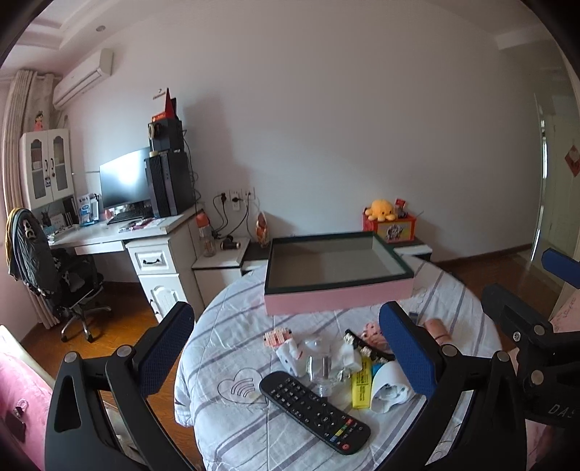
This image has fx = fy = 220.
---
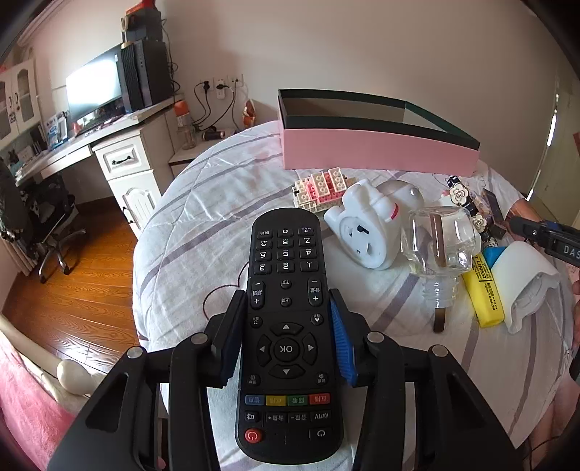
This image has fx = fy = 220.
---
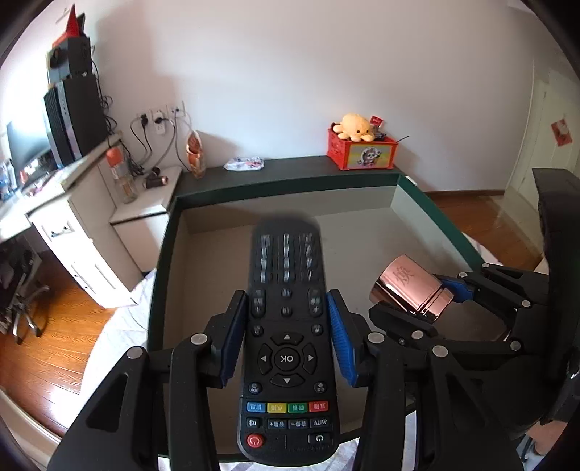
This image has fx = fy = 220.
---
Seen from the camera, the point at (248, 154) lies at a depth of 109.9 cm.
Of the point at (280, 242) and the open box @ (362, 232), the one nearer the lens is the point at (280, 242).
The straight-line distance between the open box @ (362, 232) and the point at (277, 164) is 91.7 cm.
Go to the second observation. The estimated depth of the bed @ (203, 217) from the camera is 16.9 cm.
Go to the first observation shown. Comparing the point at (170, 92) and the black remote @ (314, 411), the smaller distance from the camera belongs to the black remote @ (314, 411).
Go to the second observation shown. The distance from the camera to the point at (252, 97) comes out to 109.3 cm.
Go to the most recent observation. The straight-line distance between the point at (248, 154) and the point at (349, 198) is 96.0 cm.
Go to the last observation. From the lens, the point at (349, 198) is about 26.5 cm away.
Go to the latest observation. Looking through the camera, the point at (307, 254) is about 12.2 cm away.
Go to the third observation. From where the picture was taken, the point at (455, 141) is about 124.4 cm away.
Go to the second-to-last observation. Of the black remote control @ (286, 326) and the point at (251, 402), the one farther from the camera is the black remote control @ (286, 326).
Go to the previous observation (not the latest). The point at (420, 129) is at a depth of 19.8 cm.
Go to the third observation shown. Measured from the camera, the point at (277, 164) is 108.4 cm away.
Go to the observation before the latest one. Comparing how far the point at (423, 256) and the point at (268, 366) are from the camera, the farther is the point at (423, 256).
